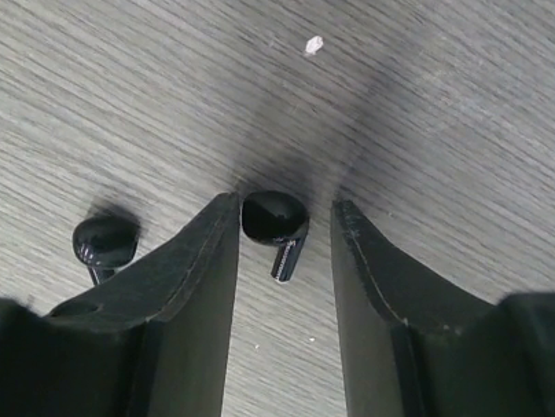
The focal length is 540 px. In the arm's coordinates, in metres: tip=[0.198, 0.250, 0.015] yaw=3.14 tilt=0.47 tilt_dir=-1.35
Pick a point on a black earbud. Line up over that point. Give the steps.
Black earbud: pixel (271, 218)
Spot straight below the gripper: (282, 212)
Gap right in the image ≈ -0.002 m
Gap up in the image ≈ 0.001 m
Image right, in the arm's axes = (cos(yaw), sin(yaw)) = (cos(3.14), sin(3.14)) = (-1.000, 0.002)
Image up, in the arm's axes = (-sin(yaw), cos(yaw)) = (-0.002, -1.000)
Move = gap right × image right + gap up × image up = -0.002 × (-1.000, 0.002) + 0.001 × (-0.002, -1.000) = (0.002, -0.001) m
New position = tip + move = (0.198, 0.250) + (0.002, -0.001) = (0.200, 0.249) m
Length of the move = √(0.002² + (-0.001)²) = 0.002 m
Lined up to begin with (within 0.02 m)? 0.002 < 0.02, so yes
